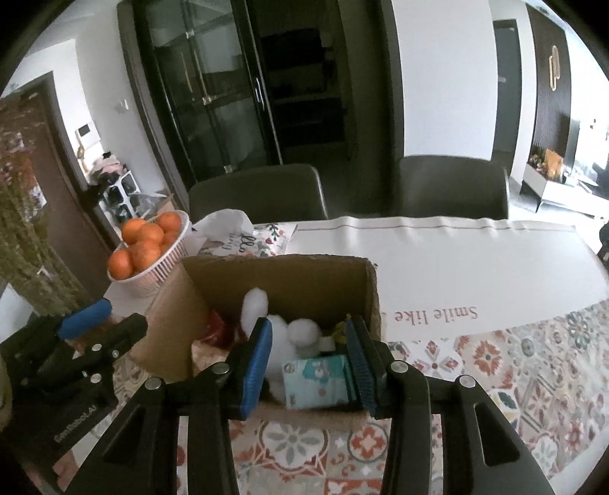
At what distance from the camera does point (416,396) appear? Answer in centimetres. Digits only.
6.1

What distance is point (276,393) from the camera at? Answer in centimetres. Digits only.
21.9

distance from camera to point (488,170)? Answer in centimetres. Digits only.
45.9

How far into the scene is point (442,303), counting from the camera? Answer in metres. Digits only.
0.330

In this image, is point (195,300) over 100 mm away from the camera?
Yes.

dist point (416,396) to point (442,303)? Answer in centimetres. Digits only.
32.5

